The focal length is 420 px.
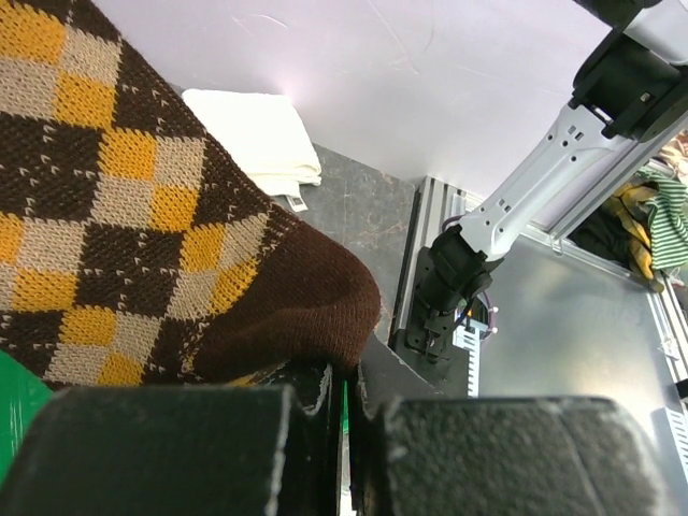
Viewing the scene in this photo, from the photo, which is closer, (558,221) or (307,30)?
(307,30)

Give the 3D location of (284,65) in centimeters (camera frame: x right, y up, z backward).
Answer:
(-12.0, 35.4, -76.3)

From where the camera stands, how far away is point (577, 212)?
81.9cm

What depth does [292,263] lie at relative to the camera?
4.02 inches

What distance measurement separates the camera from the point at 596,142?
413 millimetres

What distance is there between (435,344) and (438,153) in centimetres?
40.3

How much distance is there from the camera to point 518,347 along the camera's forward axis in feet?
2.164

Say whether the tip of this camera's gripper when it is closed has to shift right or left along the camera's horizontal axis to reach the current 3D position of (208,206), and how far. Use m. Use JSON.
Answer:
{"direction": "left", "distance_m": 0.035}

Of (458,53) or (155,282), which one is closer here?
(155,282)

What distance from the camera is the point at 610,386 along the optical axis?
0.674m

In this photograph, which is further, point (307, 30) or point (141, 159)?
point (307, 30)

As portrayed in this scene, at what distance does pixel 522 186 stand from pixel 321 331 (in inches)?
17.52

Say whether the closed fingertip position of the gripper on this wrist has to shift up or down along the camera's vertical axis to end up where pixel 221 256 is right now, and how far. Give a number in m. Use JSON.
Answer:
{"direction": "up", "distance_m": 0.019}

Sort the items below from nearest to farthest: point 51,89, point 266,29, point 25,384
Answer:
point 51,89
point 25,384
point 266,29

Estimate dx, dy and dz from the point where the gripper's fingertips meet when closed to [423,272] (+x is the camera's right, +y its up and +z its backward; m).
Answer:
(0.117, -0.002, -0.518)

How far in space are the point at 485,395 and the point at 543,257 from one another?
36.2 cm

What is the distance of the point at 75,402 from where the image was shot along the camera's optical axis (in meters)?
0.034

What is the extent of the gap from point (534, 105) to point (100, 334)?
30.64 inches

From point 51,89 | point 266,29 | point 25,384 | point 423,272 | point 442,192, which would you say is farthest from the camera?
point 442,192

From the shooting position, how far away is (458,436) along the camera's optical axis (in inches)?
1.24

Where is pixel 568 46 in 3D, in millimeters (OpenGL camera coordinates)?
(340, 332, -649)

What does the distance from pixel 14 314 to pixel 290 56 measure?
0.751 meters

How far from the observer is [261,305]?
0.103 meters

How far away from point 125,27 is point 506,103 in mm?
710

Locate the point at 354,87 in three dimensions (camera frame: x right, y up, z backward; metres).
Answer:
(0.007, 0.313, -0.765)

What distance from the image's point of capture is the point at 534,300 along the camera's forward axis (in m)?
0.740

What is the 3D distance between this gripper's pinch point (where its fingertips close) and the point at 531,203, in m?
0.394
